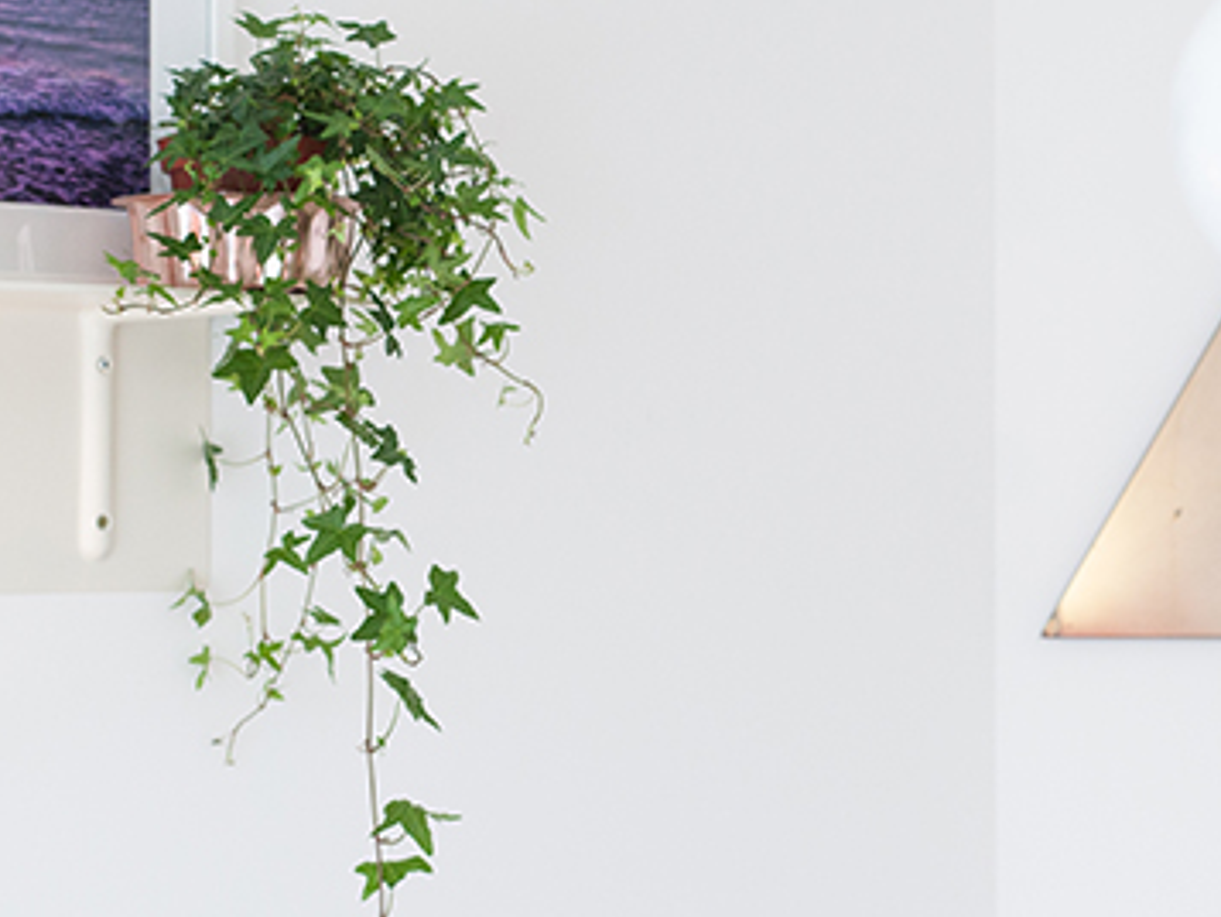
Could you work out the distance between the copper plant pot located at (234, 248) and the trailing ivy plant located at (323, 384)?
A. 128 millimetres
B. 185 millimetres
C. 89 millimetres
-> B
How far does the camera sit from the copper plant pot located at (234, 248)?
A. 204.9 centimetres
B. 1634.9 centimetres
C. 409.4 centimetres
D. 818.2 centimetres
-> A
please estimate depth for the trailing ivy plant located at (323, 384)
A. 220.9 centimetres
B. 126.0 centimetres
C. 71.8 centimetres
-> A
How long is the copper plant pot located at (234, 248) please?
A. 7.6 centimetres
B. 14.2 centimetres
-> B
